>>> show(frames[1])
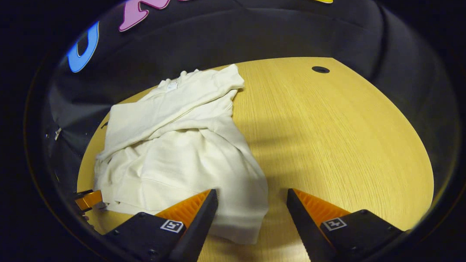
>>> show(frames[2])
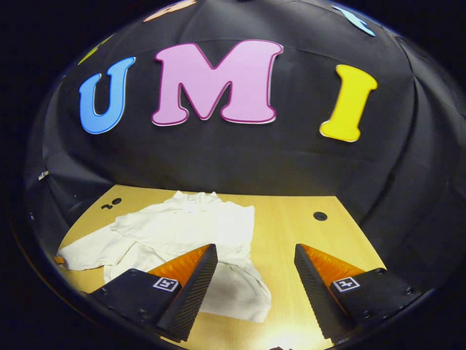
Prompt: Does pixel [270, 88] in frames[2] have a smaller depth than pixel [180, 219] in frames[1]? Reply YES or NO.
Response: NO

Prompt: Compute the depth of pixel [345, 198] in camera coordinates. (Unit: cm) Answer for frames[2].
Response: 57 centimeters

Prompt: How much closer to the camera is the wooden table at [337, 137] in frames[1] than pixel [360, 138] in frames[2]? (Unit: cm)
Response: 24 centimeters

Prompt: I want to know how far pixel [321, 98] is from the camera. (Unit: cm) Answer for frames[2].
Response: 36 centimeters

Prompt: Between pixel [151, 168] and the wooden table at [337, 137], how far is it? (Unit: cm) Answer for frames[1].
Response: 28 centimeters

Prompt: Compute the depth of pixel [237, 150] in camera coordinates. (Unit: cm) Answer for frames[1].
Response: 17 centimeters

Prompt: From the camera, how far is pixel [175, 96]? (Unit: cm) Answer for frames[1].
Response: 34 centimeters

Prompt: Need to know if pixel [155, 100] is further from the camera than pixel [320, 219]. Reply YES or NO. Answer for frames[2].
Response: NO

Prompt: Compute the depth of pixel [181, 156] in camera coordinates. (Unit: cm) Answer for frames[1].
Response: 18 centimeters

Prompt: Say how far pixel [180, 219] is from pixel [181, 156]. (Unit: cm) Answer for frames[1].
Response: 11 centimeters

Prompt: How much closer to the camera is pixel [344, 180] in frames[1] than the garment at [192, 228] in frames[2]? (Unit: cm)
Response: 31 centimeters

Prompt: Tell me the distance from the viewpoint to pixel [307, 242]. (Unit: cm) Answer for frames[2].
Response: 38 centimeters

